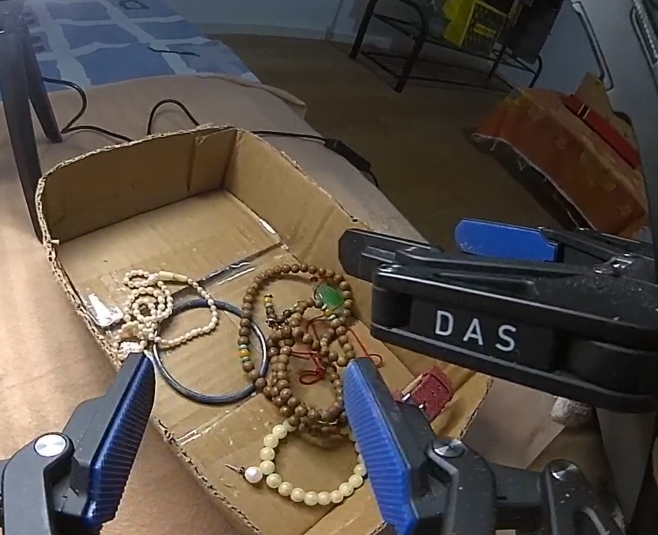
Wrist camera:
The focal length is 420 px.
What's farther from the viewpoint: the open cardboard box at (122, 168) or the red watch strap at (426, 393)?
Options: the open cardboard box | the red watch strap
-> the open cardboard box
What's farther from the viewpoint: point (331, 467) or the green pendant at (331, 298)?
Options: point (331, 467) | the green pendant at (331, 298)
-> the green pendant at (331, 298)
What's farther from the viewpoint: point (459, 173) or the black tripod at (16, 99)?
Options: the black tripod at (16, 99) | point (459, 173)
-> point (459, 173)
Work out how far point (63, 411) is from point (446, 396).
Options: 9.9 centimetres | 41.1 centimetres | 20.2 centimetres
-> 20.2 centimetres
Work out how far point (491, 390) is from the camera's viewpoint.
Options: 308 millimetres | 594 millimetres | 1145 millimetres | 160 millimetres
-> 308 millimetres
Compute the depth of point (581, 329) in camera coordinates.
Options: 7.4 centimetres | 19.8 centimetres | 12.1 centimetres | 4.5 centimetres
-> 7.4 centimetres
